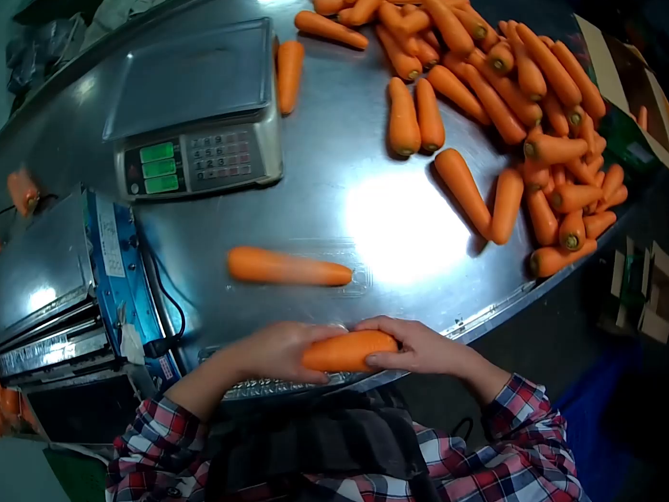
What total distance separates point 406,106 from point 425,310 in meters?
0.369

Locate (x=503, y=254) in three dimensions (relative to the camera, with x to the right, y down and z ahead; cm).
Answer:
(32.4, 0.9, 50.1)

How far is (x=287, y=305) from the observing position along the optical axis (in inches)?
18.93

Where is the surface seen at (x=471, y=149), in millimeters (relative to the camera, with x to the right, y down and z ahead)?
(288, -208, 544)

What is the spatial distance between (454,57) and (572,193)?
0.372 metres

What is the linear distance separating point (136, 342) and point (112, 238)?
0.172 metres

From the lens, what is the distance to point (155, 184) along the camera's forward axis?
1.515 ft

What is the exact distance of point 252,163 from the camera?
464mm

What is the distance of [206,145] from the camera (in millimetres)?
443

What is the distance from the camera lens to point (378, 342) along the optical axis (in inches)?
13.57

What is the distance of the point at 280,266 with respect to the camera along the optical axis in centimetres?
45.7

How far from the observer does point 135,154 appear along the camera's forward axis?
0.433m

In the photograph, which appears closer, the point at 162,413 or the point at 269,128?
the point at 162,413

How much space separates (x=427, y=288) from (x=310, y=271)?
20.3 cm

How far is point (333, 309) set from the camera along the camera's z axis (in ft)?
1.595

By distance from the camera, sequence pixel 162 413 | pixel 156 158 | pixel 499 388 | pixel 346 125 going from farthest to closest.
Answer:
pixel 346 125, pixel 156 158, pixel 499 388, pixel 162 413

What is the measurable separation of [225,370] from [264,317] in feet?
0.664

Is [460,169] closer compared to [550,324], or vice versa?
[460,169]

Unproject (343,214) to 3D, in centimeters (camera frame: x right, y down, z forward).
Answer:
(1.6, -6.2, 50.1)

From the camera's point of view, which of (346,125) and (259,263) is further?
(346,125)

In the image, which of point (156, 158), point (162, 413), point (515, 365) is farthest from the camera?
point (515, 365)

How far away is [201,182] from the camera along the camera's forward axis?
1.537 feet

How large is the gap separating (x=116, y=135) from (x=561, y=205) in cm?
83.9
